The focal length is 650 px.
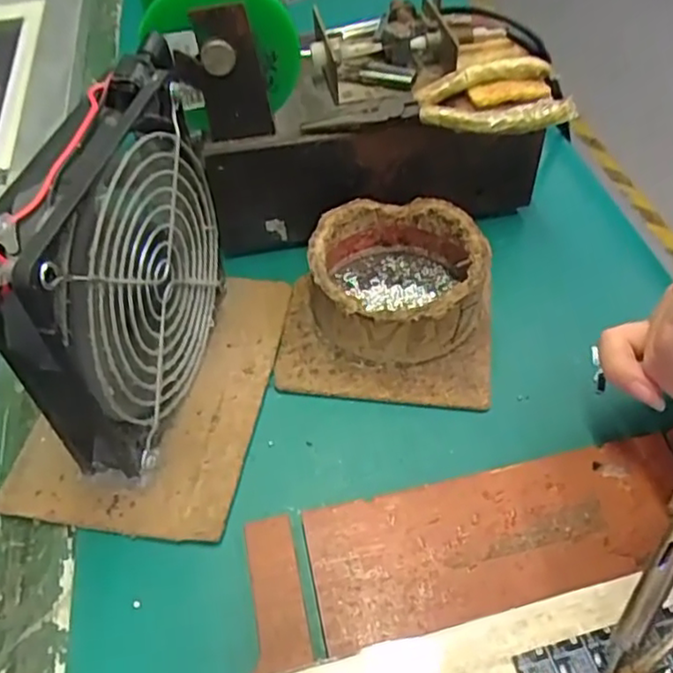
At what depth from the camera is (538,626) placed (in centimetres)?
19.5

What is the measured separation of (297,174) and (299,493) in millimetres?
159

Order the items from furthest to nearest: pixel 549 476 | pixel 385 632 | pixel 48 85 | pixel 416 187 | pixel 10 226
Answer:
pixel 48 85
pixel 416 187
pixel 549 476
pixel 385 632
pixel 10 226

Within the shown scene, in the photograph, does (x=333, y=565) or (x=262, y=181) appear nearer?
(x=333, y=565)

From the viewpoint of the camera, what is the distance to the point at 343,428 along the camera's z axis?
0.954ft

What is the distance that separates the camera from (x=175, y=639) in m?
0.237

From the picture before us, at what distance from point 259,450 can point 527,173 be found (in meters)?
0.217

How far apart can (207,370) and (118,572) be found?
9.7 centimetres

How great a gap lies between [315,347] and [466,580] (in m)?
0.131

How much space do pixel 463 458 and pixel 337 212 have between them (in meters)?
0.134

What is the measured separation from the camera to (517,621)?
197 millimetres

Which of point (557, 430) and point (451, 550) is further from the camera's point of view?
point (557, 430)

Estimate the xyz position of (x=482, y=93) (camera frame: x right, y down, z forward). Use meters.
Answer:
(0.075, -0.124, 0.332)

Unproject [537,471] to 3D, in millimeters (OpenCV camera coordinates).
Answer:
(83, 55, 265)

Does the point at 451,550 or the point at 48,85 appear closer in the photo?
the point at 451,550

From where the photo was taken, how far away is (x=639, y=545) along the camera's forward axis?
0.791 ft

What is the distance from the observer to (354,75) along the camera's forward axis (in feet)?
1.152

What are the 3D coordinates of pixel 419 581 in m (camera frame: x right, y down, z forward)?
(0.031, 0.090, 0.238)

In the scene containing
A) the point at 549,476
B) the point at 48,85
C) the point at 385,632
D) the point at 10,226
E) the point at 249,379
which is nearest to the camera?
the point at 10,226

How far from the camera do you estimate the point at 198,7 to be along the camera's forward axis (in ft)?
0.884

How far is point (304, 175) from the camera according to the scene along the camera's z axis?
0.332 meters

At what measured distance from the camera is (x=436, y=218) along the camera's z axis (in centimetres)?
33.3
